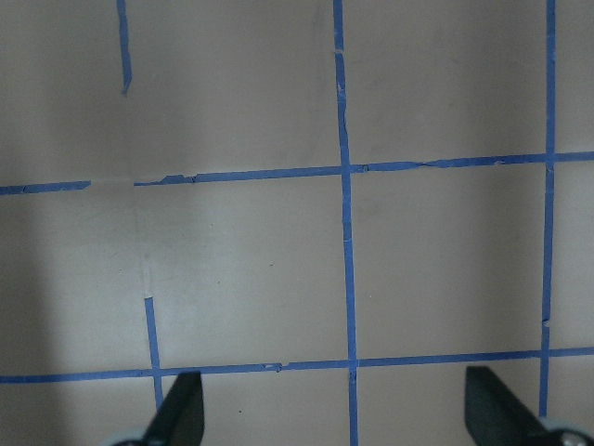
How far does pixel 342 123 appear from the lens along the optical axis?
0.49 m

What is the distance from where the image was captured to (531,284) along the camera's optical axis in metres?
0.52

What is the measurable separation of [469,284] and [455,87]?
23.2 centimetres

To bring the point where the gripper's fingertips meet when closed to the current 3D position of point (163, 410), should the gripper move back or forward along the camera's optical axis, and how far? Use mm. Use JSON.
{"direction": "back", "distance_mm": 41}

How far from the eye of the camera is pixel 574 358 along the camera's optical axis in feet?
1.76

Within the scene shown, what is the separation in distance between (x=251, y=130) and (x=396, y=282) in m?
0.25

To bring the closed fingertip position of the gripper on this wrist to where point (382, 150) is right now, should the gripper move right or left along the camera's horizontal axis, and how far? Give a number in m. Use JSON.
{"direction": "right", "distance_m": 0.085}

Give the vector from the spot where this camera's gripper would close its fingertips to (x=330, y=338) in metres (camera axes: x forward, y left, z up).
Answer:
(0.373, -0.028, -0.083)

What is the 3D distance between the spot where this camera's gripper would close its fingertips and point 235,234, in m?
0.37

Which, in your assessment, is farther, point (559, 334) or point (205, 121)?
point (559, 334)

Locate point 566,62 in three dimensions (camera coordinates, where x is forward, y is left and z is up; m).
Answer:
(0.481, -0.301, 0.182)

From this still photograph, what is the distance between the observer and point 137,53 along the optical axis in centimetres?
48.5

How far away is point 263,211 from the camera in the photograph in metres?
0.51

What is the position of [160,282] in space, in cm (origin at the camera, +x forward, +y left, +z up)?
(52.3, 16.8, -6.9)

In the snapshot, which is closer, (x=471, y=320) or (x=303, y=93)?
(x=303, y=93)

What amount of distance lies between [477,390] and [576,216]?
0.47 meters

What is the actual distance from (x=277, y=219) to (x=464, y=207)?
22.1 centimetres

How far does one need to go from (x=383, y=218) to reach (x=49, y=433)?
507 mm

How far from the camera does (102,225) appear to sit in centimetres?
51.4

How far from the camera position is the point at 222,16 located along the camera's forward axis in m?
0.48

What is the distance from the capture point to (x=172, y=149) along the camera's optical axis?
500mm

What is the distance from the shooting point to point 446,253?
0.52 meters

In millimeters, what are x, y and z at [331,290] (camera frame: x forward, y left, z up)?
(524, -41, -80)

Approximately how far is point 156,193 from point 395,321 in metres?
0.33
